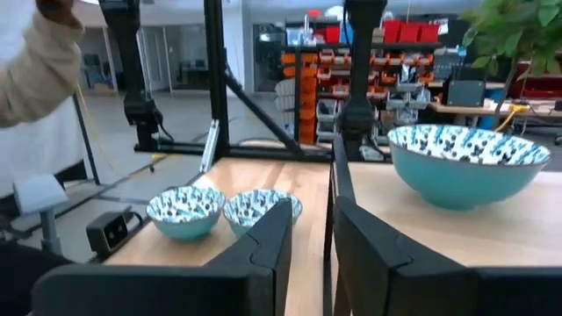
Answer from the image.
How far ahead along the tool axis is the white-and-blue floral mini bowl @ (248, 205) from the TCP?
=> 32.8 centimetres.
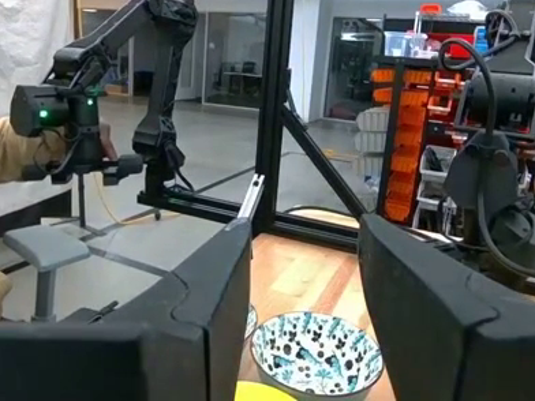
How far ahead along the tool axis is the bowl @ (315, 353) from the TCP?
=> 24.8 centimetres.
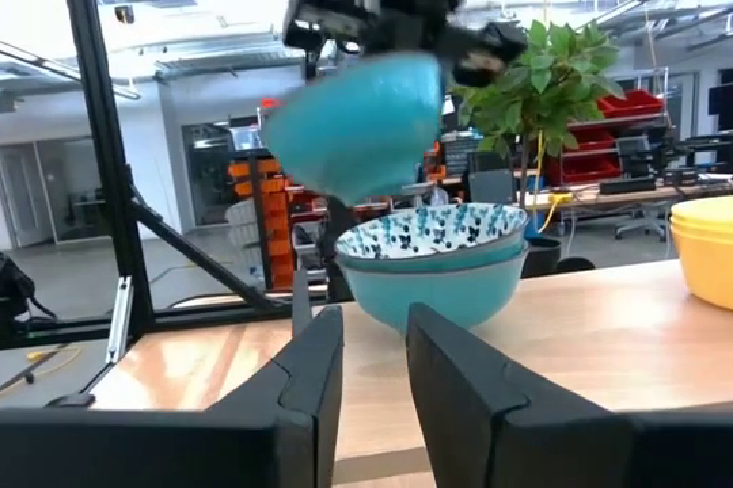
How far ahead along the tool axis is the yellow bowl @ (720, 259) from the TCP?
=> 14.8 centimetres.
